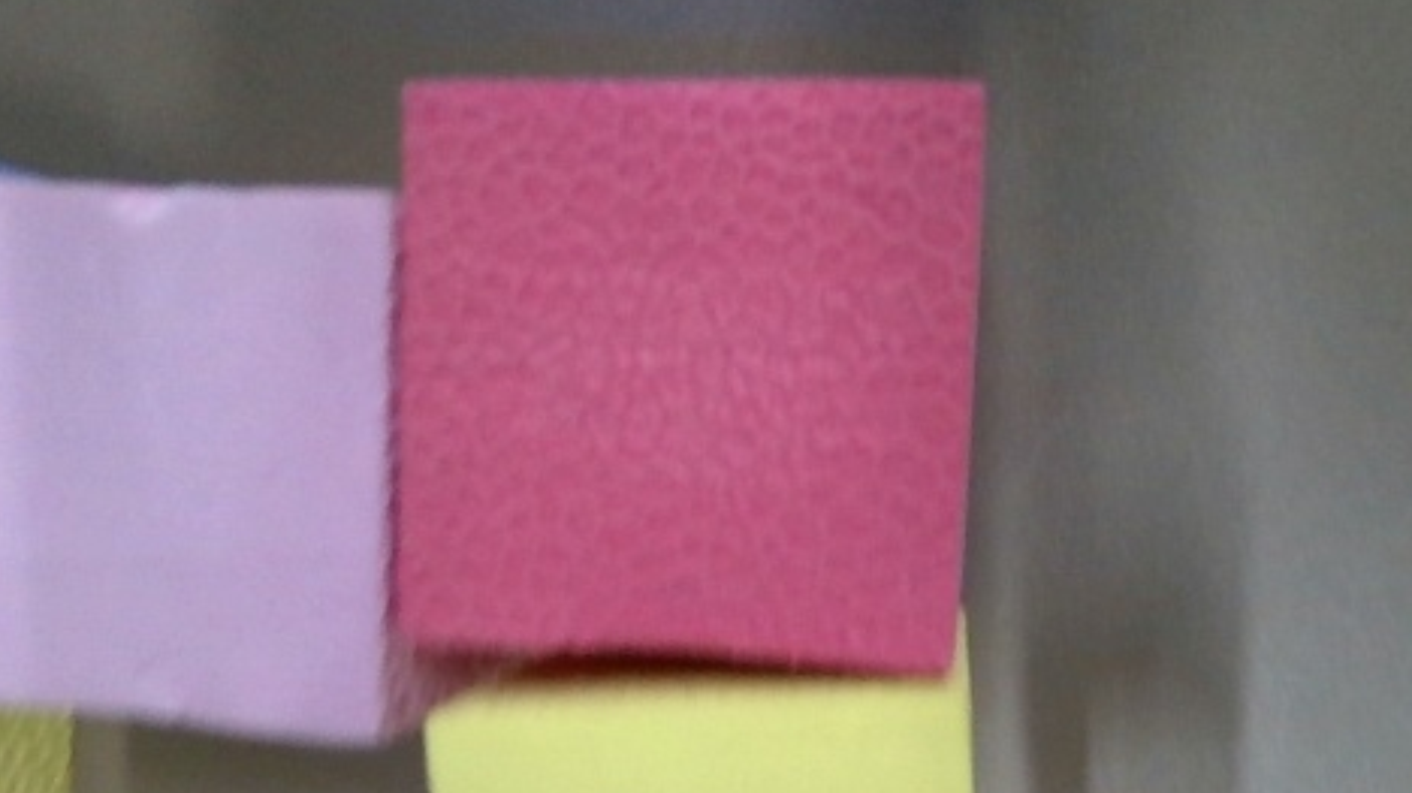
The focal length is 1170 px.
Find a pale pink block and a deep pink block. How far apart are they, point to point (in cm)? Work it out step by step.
Pale pink block: pixel (128, 384), depth: about 11.3 cm
Deep pink block: pixel (686, 354), depth: about 11.3 cm
Gap in the image plane: about 5.4 cm
Depth gap = 11.3 - 11.3 = 0.0 cm
Distance = sqrt(gap in the image plane^2 + depth gap^2) = sqrt(5.4^2 + 0.0^2) = 5.4 cm
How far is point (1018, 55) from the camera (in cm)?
16.8
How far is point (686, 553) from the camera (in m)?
0.115
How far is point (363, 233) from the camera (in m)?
0.110
